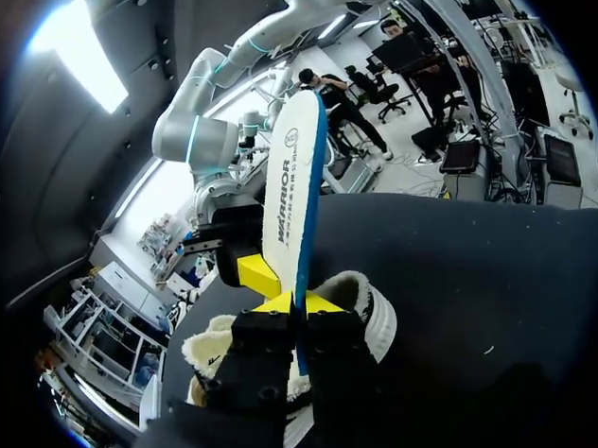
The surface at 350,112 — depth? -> 195 cm, roughly.
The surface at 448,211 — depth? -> 17 cm, roughly.
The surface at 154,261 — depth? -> 368 cm, roughly.
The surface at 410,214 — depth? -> 21 cm, roughly.
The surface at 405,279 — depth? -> 16 cm, roughly.
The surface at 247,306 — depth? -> 32 cm, roughly.
